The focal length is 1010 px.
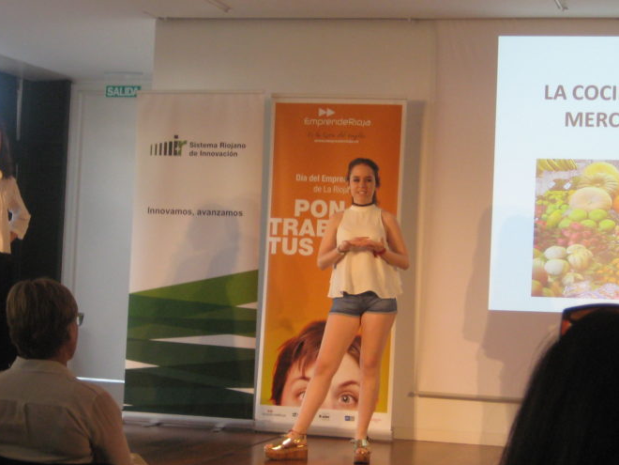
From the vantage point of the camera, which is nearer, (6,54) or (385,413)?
(385,413)

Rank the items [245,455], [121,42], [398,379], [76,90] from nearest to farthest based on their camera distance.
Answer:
1. [245,455]
2. [398,379]
3. [121,42]
4. [76,90]

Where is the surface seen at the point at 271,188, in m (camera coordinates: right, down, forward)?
(-0.27, -0.31, 7.24)

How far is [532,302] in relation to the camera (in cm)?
697

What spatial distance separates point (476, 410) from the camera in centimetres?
709

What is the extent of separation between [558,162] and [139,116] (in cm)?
302

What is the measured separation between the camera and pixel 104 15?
777 cm

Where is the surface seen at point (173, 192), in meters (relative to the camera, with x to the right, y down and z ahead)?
(-0.99, -0.29, 7.37)

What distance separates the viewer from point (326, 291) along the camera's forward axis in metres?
7.08

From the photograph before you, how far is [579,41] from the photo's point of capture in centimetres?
707

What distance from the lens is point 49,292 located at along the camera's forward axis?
2.85 metres

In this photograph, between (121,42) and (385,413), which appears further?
(121,42)

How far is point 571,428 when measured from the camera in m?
1.00

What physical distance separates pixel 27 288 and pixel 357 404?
4.34 m

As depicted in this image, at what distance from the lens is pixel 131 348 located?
24.0 ft

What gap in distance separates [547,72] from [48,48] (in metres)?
4.39

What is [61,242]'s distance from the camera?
10.3m

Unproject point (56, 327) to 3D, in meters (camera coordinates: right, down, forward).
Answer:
(-0.70, 0.26, 2.82)

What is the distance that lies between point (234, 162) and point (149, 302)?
1.17 meters

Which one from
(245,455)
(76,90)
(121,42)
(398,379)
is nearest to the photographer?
(245,455)

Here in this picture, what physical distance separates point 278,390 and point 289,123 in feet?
6.18

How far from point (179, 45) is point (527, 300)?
323 cm

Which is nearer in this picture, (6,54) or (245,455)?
(245,455)
